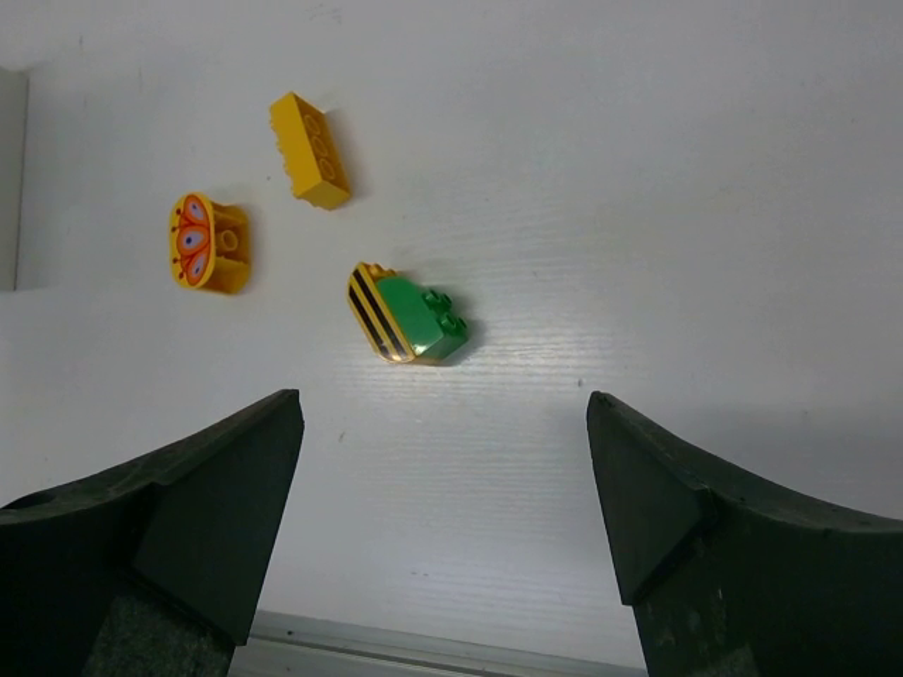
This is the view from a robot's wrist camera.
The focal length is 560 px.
(1) Suppose a toy car drives from the yellow lego near (315, 169) straight to the photo's left side. Does it have to cross the middle of the photo?
Solution: no
(2) Suppose the image were accidentally flipped left-to-right. On which side of centre would the yellow lego near (315, 169) then be, left or right?
Solution: right
